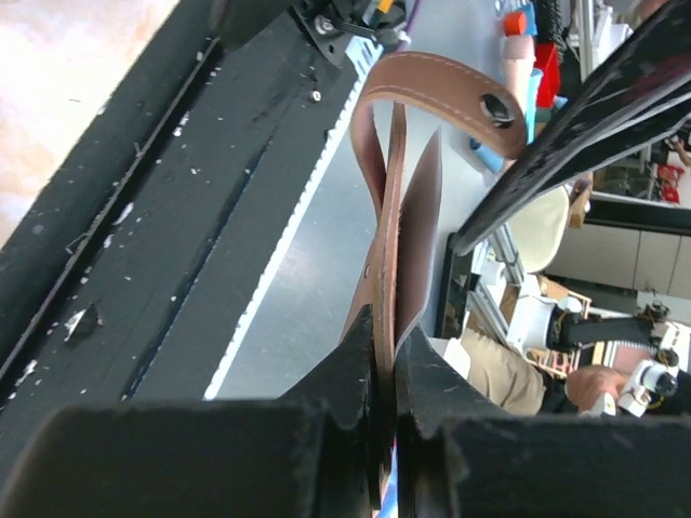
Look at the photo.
Find the difference in distance from the camera, point (x=481, y=37) versus point (x=386, y=171). Answer: 50.8 centimetres
In this image, which is closer: point (x=666, y=193) or point (x=201, y=246)? Answer: point (x=201, y=246)
I'm trying to figure out if point (x=215, y=387) or point (x=71, y=235) is closer to the camera. Which? Answer: point (x=71, y=235)
Under 30 centimetres from the camera, point (x=0, y=114)? Return a boolean. Answer: true
need distance point (x=71, y=235) to point (x=386, y=171) Answer: 21.0 centimetres
